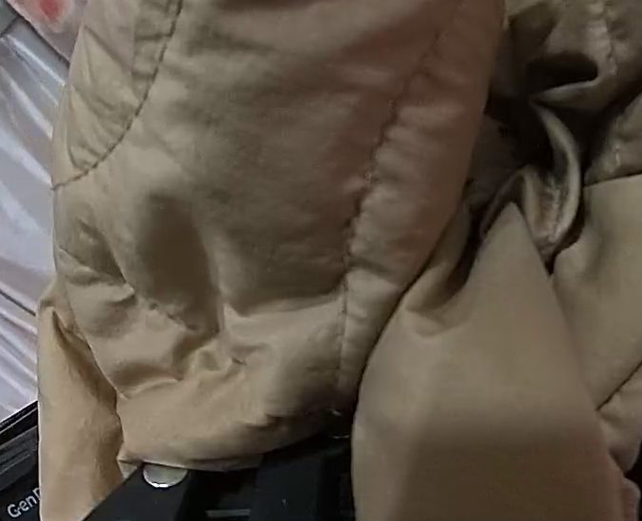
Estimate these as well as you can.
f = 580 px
What distance separates the spot at pixel (153, 224) from the camera in inches?
Answer: 3.0 inches
What distance separates the jacket at (316, 21) from the camera in inches?
Answer: 2.4 inches
What distance separates the spot at pixel (274, 251) from the camera in inches?
Answer: 2.9 inches
What distance separates the spot at pixel (347, 112) from the camera in inches?
Answer: 2.5 inches
